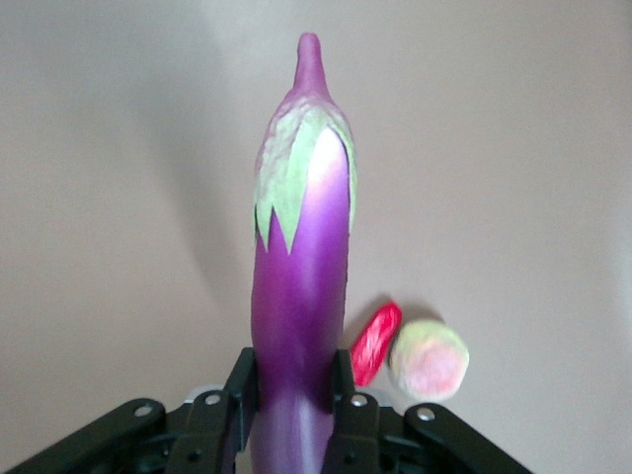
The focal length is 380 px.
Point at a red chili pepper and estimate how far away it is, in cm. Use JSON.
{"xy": [369, 350], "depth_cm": 38.7}
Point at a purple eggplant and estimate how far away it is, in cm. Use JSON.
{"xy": [306, 160], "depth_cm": 11.6}
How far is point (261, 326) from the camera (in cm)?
13.2
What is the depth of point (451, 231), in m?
0.405
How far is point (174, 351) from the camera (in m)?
0.392
